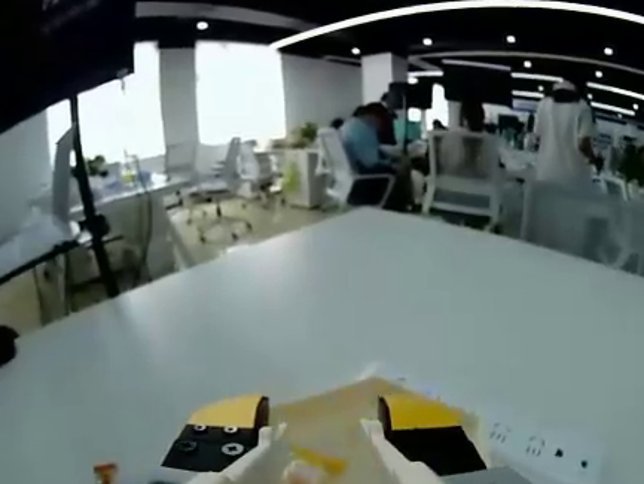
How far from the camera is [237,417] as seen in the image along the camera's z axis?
0.263ft

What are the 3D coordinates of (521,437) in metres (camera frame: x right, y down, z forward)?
(0.195, 0.189, 0.219)

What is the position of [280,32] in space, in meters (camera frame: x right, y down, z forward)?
(-0.720, -3.603, 4.515)

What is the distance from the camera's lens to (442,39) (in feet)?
14.59

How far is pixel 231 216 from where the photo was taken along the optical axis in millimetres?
3785

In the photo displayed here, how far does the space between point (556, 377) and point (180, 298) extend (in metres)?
0.58

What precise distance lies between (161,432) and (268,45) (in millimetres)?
5919

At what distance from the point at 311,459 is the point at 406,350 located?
0.639 ft

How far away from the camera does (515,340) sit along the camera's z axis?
36.0 cm

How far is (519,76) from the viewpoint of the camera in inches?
185.11

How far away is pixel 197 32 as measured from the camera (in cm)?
388.3

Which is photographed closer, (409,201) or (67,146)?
(67,146)

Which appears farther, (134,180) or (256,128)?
(256,128)

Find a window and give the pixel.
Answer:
(234, 91)

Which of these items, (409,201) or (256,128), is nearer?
(409,201)

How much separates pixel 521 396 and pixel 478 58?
6533 mm

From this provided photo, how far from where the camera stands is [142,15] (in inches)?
107.16

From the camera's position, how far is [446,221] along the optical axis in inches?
72.54
